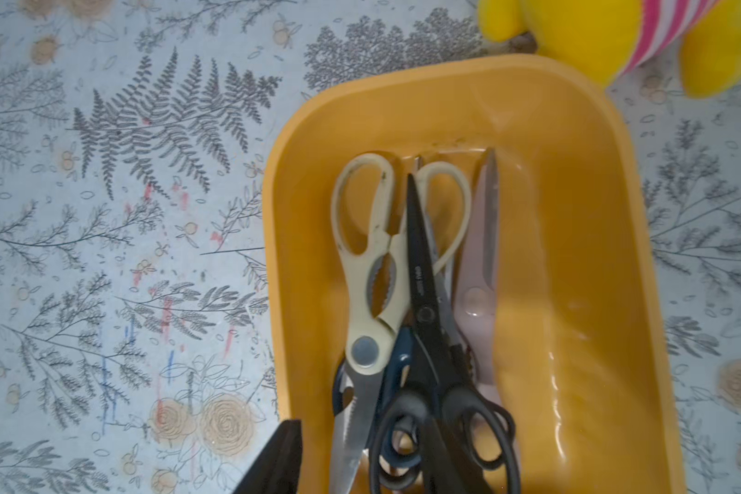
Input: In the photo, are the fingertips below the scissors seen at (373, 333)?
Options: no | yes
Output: yes
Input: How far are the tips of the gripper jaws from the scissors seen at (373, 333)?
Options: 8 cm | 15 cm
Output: 8 cm
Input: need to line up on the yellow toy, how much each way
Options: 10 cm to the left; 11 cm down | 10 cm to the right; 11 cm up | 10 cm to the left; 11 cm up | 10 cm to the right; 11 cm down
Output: 10 cm to the right; 11 cm up
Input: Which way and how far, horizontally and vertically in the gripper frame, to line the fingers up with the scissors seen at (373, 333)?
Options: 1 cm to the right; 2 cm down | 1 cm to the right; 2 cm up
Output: 1 cm to the right; 2 cm down
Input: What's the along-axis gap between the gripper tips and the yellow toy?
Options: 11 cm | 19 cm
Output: 11 cm
